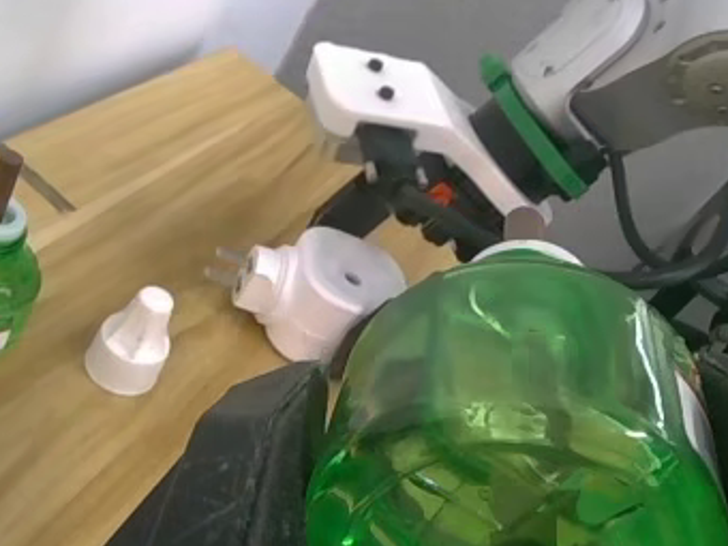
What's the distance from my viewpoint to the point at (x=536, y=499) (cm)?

8.0cm

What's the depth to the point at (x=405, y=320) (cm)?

9.7cm

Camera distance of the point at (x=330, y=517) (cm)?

8.6cm

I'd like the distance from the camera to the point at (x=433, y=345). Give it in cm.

8.9cm

